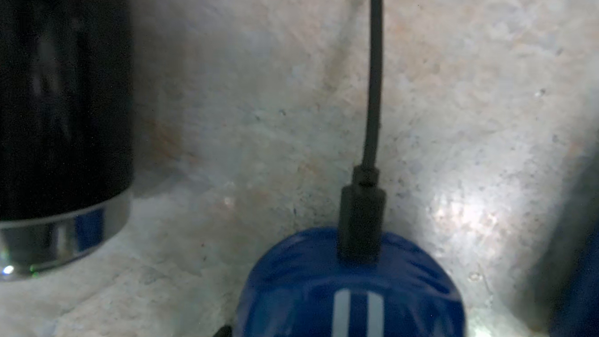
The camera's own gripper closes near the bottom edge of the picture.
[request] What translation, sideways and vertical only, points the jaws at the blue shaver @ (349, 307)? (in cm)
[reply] right by 0.3, then up by 3.7
